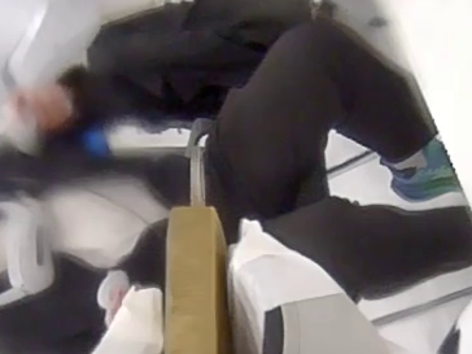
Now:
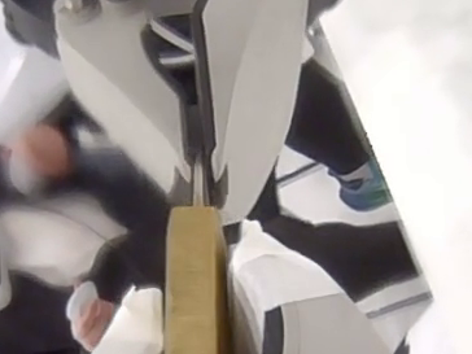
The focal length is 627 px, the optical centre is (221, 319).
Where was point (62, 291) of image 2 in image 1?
[101, 274]
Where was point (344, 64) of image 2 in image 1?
out of view
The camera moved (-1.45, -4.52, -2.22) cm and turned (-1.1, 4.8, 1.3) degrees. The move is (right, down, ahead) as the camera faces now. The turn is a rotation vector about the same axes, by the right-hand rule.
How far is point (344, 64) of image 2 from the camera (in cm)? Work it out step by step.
Match in image 1: out of view, so can't triangulate
Depth ~ 43.0 cm
